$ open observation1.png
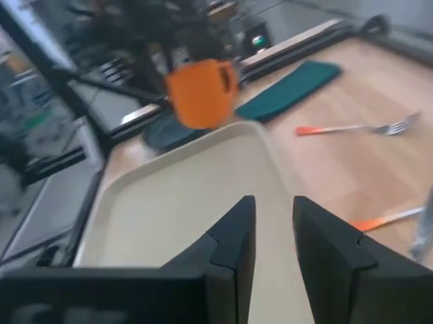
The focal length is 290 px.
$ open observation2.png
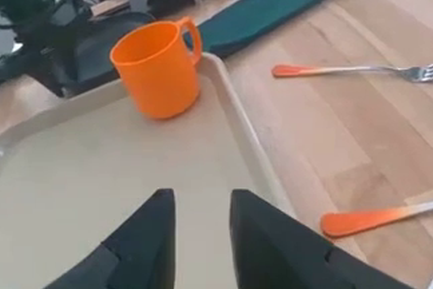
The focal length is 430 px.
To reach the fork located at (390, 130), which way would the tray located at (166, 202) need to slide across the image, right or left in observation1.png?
Right

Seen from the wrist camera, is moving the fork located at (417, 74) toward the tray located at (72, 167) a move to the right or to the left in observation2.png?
Left

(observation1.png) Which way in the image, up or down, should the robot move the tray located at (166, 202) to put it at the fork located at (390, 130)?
Up

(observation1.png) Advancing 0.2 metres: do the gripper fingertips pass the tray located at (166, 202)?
No

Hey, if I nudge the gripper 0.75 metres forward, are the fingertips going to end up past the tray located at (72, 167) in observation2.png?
Yes

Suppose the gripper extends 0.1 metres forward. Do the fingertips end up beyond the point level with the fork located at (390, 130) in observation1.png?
No

